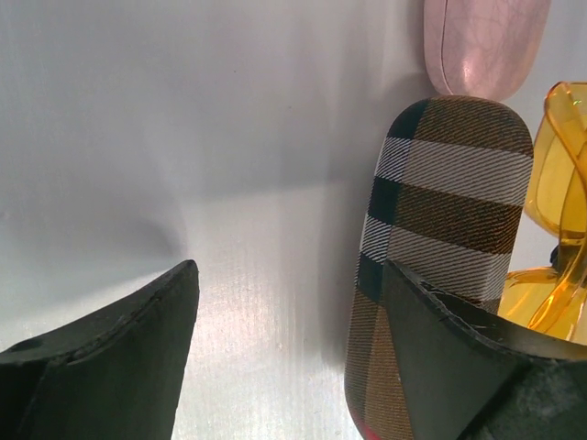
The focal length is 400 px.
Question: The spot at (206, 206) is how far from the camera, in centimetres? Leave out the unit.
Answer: 15.4

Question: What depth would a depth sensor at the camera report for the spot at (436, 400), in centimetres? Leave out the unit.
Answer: 9.3

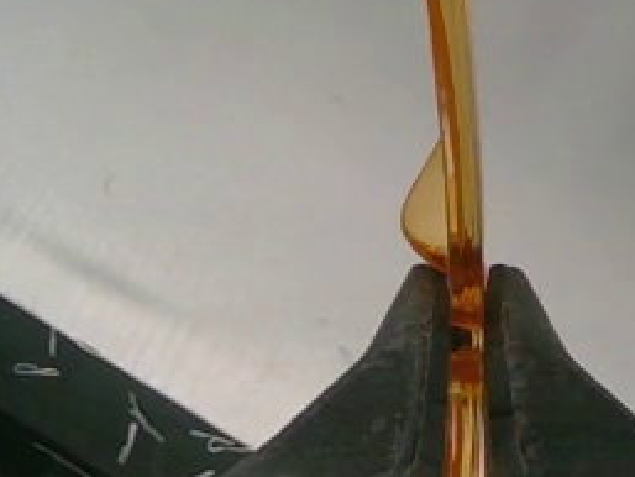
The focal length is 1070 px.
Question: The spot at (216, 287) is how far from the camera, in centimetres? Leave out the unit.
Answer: 28.6

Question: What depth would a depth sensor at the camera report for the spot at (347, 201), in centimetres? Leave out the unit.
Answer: 27.8

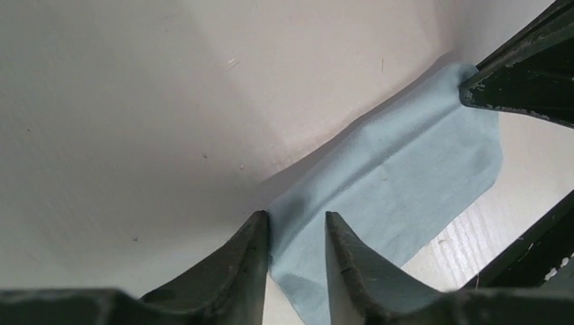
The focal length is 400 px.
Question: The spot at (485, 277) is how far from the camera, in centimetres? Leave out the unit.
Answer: 23.5

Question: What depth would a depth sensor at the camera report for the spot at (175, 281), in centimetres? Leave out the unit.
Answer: 8.4

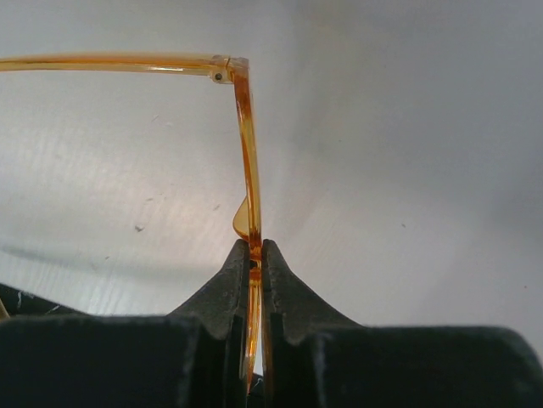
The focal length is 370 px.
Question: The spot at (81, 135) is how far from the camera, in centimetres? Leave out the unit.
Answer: 18.5

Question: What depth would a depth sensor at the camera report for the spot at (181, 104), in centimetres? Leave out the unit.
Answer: 18.3

